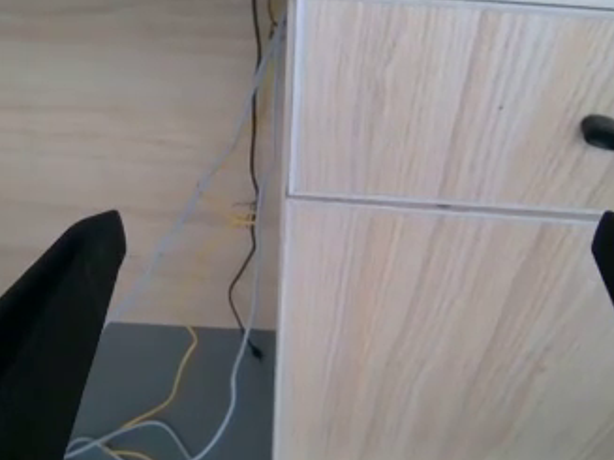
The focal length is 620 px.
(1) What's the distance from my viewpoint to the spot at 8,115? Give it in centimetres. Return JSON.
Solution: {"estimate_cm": 95.0}
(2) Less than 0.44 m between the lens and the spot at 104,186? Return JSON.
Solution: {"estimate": false}
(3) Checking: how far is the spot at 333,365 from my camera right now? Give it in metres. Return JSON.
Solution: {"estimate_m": 0.513}
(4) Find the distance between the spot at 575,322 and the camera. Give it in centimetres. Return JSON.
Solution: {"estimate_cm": 46.1}
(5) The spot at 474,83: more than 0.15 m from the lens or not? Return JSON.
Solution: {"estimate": true}
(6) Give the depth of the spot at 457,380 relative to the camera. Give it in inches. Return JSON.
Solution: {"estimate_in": 20.5}
